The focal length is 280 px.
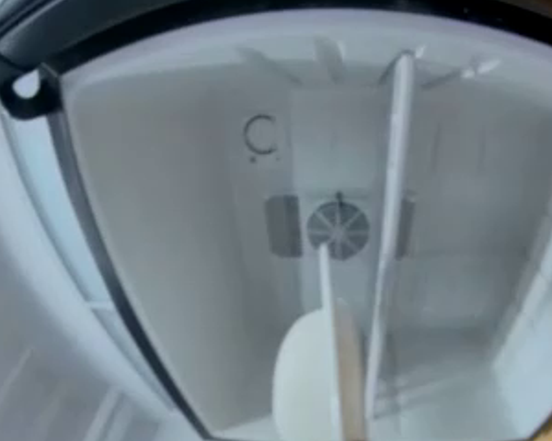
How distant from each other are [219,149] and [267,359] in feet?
0.934

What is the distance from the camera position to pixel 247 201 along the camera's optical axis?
376 mm

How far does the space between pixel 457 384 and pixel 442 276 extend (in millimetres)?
155

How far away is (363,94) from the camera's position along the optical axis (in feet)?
0.970

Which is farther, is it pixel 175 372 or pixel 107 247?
pixel 175 372

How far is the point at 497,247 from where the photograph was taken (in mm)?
297

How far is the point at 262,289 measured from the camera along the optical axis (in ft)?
1.380

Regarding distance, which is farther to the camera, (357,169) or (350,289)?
(350,289)

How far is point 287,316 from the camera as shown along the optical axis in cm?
43.0

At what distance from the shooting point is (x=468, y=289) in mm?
330

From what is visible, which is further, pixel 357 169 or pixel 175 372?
pixel 357 169

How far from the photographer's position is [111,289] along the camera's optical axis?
206 millimetres

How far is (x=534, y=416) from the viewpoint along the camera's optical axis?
6.59 inches

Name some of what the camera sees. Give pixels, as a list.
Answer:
- plate [306, 373]

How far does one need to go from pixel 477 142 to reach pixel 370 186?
0.442ft

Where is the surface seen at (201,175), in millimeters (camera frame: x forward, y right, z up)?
(303, -77, 47)

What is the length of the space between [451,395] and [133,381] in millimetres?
2062

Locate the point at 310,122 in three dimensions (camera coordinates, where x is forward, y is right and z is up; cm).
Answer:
(32.3, 3.5, 11.2)
